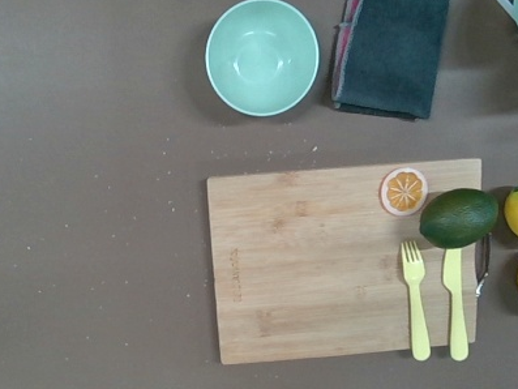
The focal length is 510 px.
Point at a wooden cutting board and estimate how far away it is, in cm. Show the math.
Position in the image: (305, 242)
Edges: (343, 168), (358, 353)
Size in the image = √((358 − 343)² + (353 − 168)²) = 186 px
True size ≈ 23.6 cm
Depth = focal length × true size / size in the image = 510 × 23.6 / 186 = 64.7 cm
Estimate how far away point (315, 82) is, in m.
0.59
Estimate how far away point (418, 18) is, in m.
0.56
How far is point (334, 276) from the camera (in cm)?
62.0
